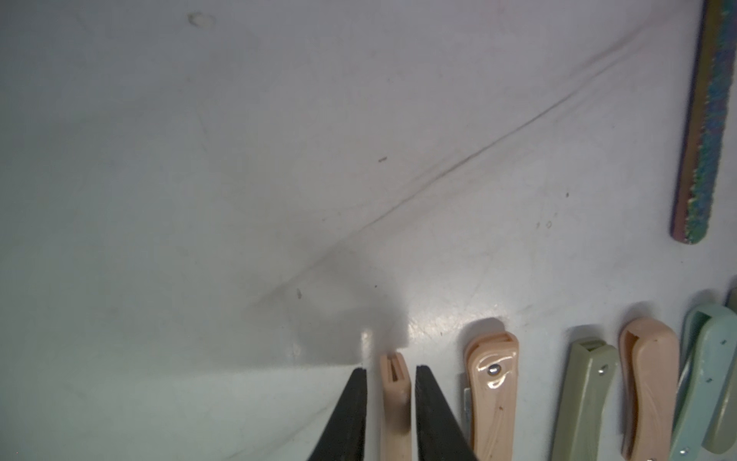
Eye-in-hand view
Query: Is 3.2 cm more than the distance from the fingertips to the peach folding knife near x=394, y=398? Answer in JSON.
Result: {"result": true}
